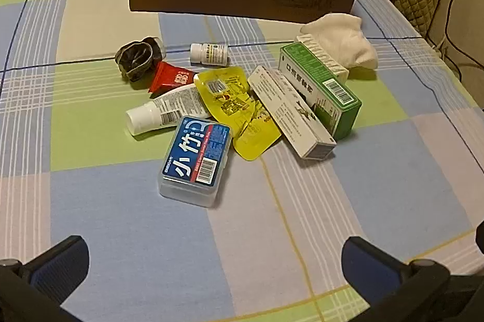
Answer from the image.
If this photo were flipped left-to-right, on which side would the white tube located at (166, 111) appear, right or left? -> right
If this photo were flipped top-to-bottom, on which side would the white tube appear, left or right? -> left
